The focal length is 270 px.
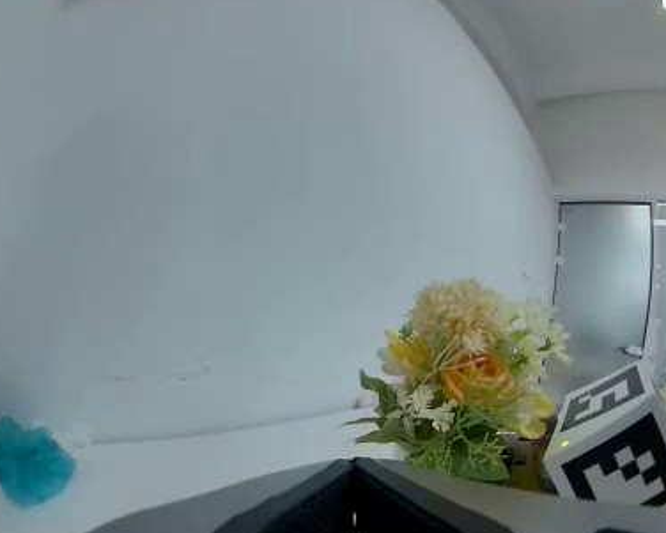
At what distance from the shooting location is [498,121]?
1263mm

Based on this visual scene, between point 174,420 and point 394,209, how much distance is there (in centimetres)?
73.1

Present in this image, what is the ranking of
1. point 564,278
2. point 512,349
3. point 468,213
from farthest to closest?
point 564,278
point 468,213
point 512,349

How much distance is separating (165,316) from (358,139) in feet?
1.959

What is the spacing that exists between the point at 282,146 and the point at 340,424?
2.110 ft

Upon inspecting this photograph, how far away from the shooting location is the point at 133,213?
1.301 ft

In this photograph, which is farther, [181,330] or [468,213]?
[468,213]

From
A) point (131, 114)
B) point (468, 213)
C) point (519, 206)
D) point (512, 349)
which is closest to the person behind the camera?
point (512, 349)

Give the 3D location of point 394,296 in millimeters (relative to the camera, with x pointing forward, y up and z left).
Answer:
(751, -84, -175)

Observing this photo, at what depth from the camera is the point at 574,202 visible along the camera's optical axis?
6.743ft

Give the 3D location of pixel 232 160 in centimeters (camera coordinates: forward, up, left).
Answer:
(49.7, 20.7, 18.9)

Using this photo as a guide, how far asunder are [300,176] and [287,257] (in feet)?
0.588

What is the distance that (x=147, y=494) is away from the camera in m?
0.243

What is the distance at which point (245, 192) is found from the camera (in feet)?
1.677

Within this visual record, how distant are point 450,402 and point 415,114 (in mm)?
920

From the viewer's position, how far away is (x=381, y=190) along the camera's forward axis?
2.363 feet

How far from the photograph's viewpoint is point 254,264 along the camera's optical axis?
51.9cm

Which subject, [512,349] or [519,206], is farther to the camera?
[519,206]

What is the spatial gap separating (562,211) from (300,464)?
300.8 centimetres

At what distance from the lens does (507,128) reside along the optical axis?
1345 mm

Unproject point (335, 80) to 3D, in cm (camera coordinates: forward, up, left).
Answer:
(63.7, 47.5, -0.3)

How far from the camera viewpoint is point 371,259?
27.41 inches
